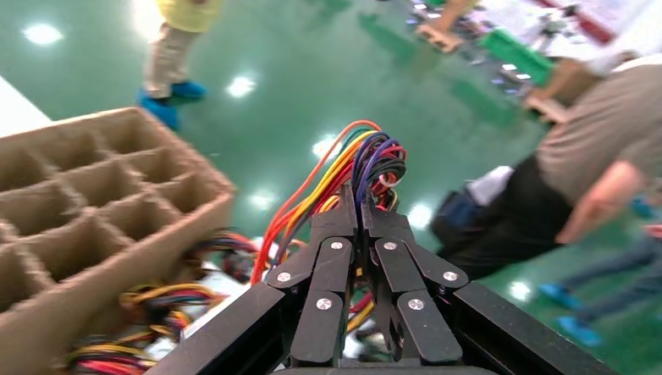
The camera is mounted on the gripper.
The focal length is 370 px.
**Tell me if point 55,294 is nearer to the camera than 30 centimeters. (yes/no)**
No

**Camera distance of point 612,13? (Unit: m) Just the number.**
4.462

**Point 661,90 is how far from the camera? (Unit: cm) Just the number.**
112.0

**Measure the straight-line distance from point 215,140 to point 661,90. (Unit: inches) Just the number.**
79.5

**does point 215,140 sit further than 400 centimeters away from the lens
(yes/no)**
No

